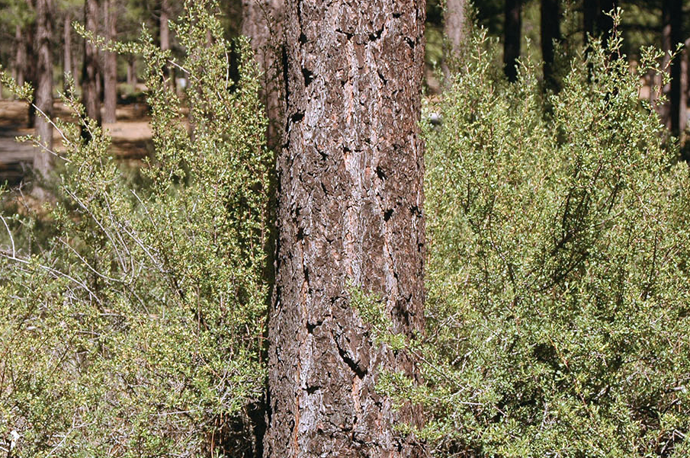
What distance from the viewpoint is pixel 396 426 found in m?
6.01

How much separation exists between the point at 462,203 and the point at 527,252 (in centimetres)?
61

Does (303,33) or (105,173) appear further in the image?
(105,173)

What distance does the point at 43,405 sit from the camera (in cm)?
723

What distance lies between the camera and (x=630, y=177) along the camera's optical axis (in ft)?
21.3

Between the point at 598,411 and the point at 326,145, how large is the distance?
4.59ft

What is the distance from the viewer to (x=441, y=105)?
327 inches

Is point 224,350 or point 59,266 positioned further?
point 59,266

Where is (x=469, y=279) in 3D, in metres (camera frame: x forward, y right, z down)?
(7.38, 0.53, 0.21)

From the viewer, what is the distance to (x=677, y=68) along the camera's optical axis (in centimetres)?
3901

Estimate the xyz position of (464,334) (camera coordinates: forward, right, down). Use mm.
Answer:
(7219, 498, 441)

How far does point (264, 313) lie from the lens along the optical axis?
7.74 meters

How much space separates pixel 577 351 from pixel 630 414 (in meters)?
0.31

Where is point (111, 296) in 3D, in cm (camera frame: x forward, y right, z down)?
(793, -107, 31)

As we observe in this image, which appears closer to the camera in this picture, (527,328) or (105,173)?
(527,328)

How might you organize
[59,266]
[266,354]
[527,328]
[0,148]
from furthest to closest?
[0,148] → [59,266] → [266,354] → [527,328]

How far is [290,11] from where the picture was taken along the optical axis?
670 cm

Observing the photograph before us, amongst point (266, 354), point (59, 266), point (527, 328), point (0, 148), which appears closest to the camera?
point (527, 328)

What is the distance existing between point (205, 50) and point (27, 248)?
22.3 ft

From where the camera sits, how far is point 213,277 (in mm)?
7512

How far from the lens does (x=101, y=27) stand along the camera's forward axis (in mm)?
54644

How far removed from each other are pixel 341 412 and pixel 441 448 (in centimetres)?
69

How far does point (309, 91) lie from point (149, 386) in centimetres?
160
